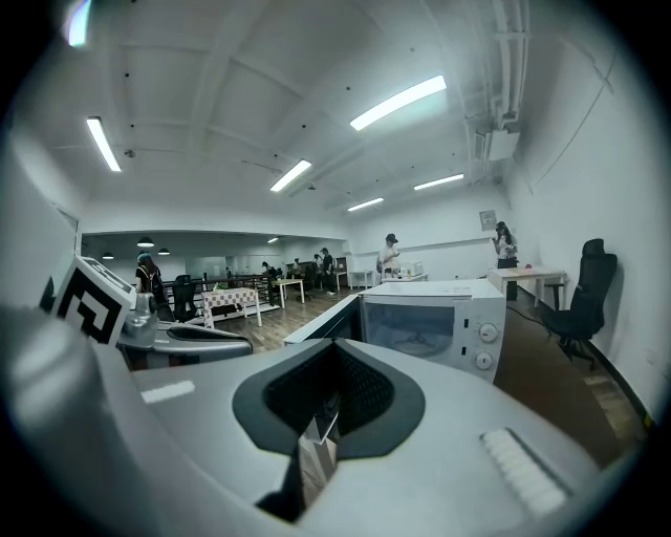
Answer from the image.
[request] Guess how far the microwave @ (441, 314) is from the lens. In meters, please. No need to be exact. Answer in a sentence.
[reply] The microwave @ (441, 314) has a depth from the camera of 0.43 m.
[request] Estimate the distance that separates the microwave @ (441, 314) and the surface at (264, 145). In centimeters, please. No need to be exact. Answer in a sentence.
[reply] The surface at (264, 145) lies at a distance from the microwave @ (441, 314) of about 381 cm.
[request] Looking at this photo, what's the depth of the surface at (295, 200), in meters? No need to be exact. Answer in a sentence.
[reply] The range from the camera to the surface at (295, 200) is 4.76 m.
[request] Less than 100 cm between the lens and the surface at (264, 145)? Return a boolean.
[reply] false
